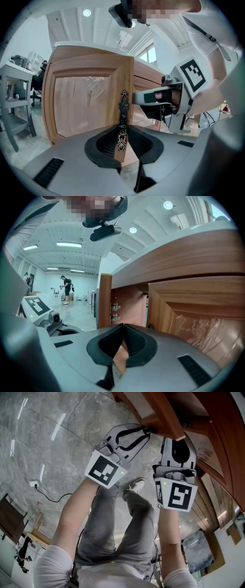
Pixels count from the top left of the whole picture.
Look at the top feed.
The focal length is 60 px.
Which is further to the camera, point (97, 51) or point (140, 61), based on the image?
point (140, 61)

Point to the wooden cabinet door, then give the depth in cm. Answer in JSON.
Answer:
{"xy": [88, 103], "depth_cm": 13.1}

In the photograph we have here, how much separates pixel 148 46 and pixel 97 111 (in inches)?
240.01

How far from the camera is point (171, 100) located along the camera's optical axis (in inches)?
4.48

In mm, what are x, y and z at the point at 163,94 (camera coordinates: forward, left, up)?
(116, -93, 7)

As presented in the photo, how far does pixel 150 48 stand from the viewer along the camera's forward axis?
359.5cm

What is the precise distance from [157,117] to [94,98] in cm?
18.2

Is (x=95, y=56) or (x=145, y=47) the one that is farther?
(x=145, y=47)

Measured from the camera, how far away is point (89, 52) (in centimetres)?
11.6

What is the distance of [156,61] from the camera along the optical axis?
315.5 centimetres

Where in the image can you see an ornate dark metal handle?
(123, 105)

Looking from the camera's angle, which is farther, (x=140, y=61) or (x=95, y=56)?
(x=140, y=61)

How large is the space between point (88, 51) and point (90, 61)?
4.0cm

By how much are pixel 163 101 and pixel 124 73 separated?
11.1 cm

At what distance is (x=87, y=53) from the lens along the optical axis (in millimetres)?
115

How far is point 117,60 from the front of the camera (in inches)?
4.69

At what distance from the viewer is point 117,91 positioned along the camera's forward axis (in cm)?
11.9

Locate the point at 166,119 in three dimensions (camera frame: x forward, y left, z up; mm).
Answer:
(123, -113, -57)

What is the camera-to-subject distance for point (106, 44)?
16.616ft
